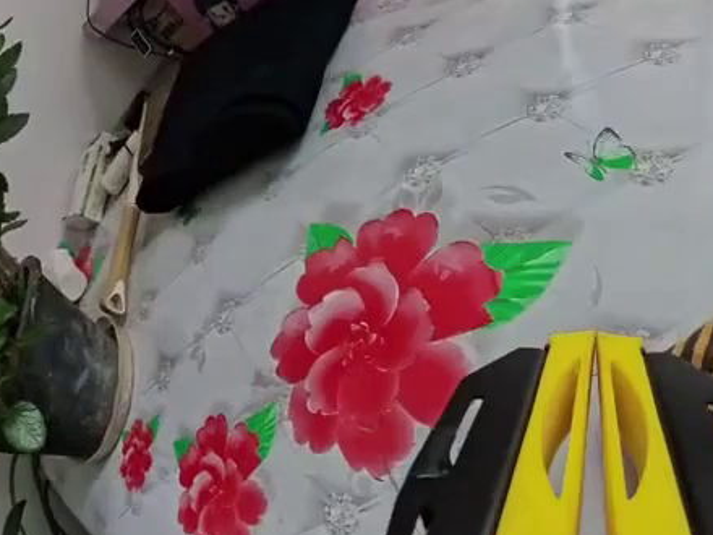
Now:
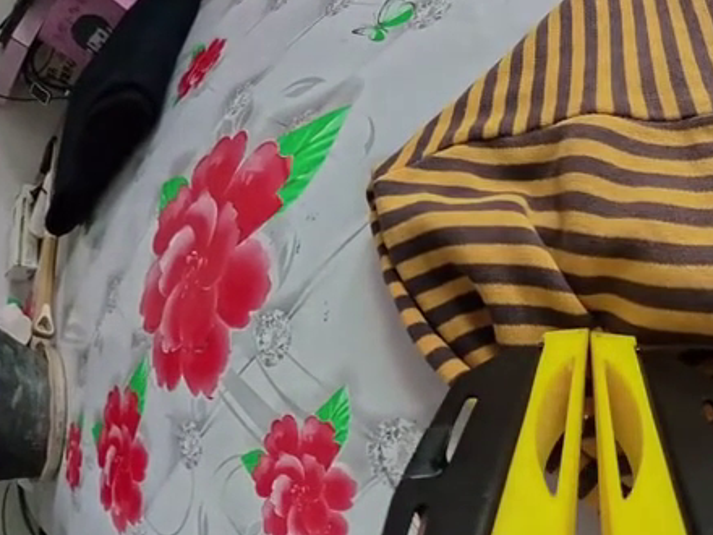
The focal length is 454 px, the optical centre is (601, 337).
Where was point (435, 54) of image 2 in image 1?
[663, 227]
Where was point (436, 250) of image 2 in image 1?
hidden
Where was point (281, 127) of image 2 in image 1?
[484, 232]
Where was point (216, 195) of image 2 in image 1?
[396, 273]
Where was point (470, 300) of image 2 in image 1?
out of view
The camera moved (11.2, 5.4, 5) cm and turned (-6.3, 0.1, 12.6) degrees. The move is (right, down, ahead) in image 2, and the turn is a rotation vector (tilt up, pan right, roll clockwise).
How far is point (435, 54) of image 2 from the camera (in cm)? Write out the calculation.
Same point in image 1: (663, 227)
Lens distortion: too large to triangulate
Estimated depth ≈ 21.8 cm
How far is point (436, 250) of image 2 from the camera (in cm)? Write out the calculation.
Same point in image 1: hidden, so can't triangulate
Estimated depth ≈ 16.0 cm
